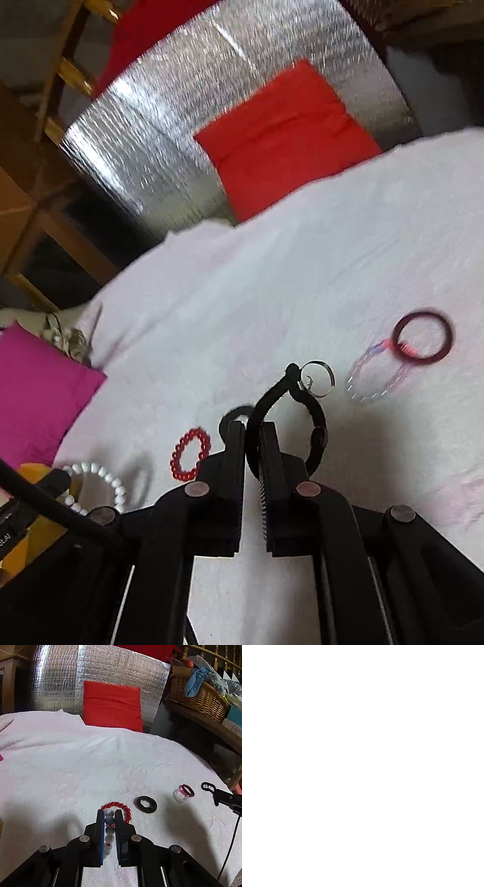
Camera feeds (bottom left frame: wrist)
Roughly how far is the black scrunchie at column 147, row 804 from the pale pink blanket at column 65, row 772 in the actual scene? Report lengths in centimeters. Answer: 21.0
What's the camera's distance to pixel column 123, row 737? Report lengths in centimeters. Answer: 58.9
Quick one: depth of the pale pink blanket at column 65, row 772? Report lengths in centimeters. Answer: 30.1
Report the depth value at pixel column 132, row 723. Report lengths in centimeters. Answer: 80.8
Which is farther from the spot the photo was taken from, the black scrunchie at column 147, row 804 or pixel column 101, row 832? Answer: black scrunchie at column 147, row 804
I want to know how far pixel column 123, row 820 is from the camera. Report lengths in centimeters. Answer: 9.6
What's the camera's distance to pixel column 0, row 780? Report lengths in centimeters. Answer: 22.1
